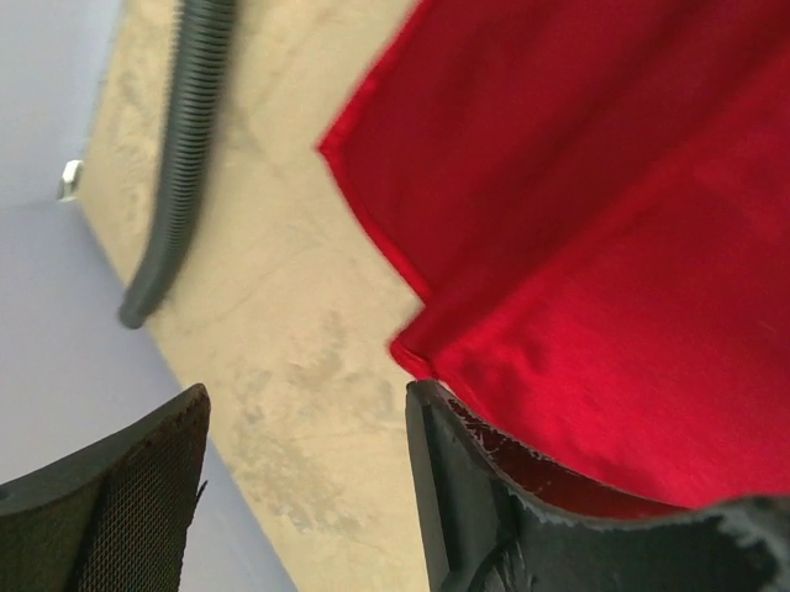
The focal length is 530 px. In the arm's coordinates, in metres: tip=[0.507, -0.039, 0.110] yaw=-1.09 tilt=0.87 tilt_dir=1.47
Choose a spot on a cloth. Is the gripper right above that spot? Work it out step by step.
Cloth: pixel (591, 153)
Where the gripper would land: (479, 304)
Error right in the picture ≈ 0.032 m
Error up in the picture ≈ 0.060 m
Picture right, in the arm's axes = (cos(yaw), sin(yaw)) = (cos(-1.09), sin(-1.09)) = (0.462, -0.887)
Picture up, in the arm's axes = (-sin(yaw), cos(yaw)) = (0.887, 0.462)
Move = error right · picture right + error up · picture up = 0.032 · (0.462, -0.887) + 0.060 · (0.887, 0.462) = (0.068, -0.001) m
Target = tip + move = (0.507, -0.039) + (0.068, -0.001) = (0.575, -0.040) m
Length of the move = √(0.068² + (-0.001)²) = 0.068 m
Lined up (within 0.02 m)? 0.068 ≥ 0.02, so no
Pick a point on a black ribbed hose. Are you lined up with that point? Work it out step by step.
Black ribbed hose: pixel (184, 128)
Where the gripper would land: (479, 304)
Error right in the picture ≈ -0.154 m
Error up in the picture ≈ 0.057 m
Picture right, in the arm's axes = (cos(yaw), sin(yaw)) = (cos(-1.09), sin(-1.09)) = (0.462, -0.887)
Picture up, in the arm's axes = (-sin(yaw), cos(yaw)) = (0.887, 0.462)
Move = error right · picture right + error up · picture up = -0.154 · (0.462, -0.887) + 0.057 · (0.887, 0.462) = (-0.021, 0.163) m
Target = tip + move = (0.507, -0.039) + (-0.021, 0.163) = (0.486, 0.124) m
Length of the move = √((-0.021)² + 0.163²) = 0.164 m
Lined up (within 0.02 m)? 0.164 ≥ 0.02, so no
